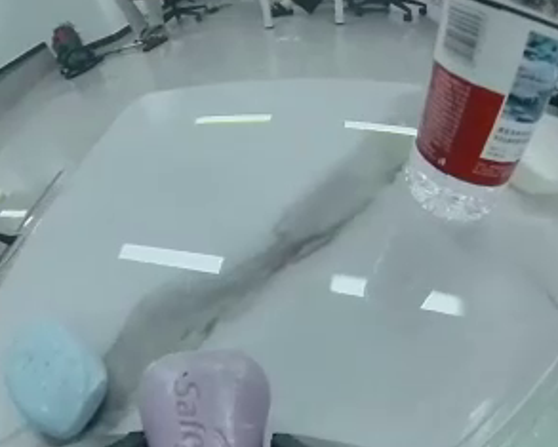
distance from camera to pixel [332, 115]: 28.5 cm
line length pixel [318, 67] to pixel [185, 86]: 68.4 cm
sensor-to-pixel [438, 417] distance: 11.5 cm
depth separation pixel [440, 234] to pixel [185, 86]: 131.6 cm
est. distance pixel [33, 166] to pixel [438, 417]: 185.8 cm
